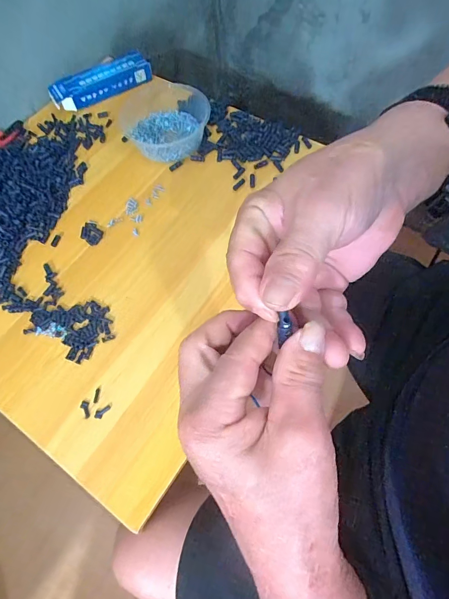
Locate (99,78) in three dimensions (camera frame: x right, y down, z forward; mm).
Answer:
(-217, -385, 627)

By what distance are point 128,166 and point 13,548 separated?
88.2cm

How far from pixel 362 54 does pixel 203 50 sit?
0.39 meters

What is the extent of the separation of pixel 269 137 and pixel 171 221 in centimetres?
22.2

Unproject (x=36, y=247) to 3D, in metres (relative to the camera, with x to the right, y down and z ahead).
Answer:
(-0.277, -0.077, 0.529)

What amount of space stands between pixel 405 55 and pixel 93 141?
2.208ft

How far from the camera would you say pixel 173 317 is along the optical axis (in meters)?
0.47

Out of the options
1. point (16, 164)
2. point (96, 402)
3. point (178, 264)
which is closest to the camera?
point (96, 402)

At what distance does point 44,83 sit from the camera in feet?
2.15

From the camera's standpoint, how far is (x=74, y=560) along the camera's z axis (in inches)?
31.69

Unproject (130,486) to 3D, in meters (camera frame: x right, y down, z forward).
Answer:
(-0.103, 0.206, 0.397)

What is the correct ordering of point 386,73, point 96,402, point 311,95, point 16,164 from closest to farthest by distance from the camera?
point 96,402
point 16,164
point 386,73
point 311,95

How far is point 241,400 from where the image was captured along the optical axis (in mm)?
170

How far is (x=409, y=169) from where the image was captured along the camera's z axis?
0.20 m

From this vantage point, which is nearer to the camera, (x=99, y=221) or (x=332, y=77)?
(x=99, y=221)

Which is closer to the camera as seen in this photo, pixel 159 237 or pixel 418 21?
pixel 159 237

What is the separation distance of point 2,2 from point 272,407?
29.01 inches

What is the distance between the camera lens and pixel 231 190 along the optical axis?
1.831ft

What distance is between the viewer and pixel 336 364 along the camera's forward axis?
0.618 ft

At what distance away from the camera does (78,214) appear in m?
0.55

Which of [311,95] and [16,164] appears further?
[311,95]

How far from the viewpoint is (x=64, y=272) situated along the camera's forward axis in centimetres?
51.0

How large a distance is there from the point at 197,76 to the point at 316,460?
1065mm
